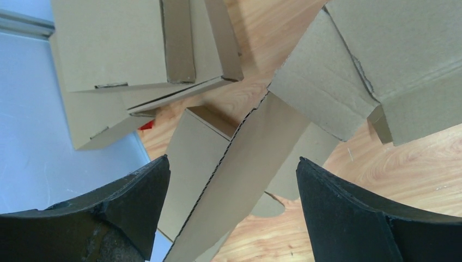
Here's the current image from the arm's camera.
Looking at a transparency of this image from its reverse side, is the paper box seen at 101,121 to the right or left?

Right

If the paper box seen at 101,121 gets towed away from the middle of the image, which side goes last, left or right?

Right

